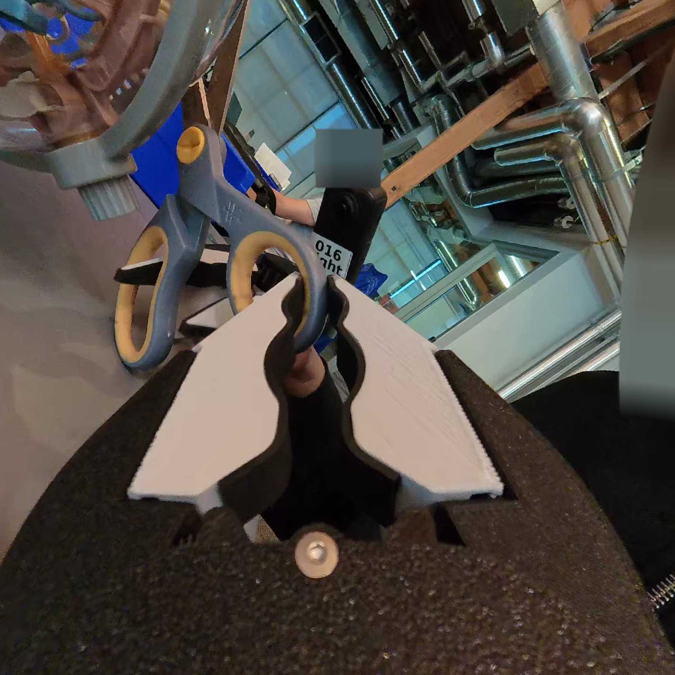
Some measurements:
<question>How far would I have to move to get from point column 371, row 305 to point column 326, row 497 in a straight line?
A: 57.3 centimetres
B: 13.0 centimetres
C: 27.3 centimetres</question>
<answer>C: 27.3 centimetres</answer>
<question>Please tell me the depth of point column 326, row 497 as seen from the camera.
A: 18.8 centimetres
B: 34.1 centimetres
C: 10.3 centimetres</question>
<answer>B: 34.1 centimetres</answer>
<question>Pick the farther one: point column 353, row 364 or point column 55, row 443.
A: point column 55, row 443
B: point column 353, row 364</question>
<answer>A: point column 55, row 443</answer>
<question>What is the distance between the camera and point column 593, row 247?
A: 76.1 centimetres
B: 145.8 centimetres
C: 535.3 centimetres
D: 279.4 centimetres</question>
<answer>D: 279.4 centimetres</answer>
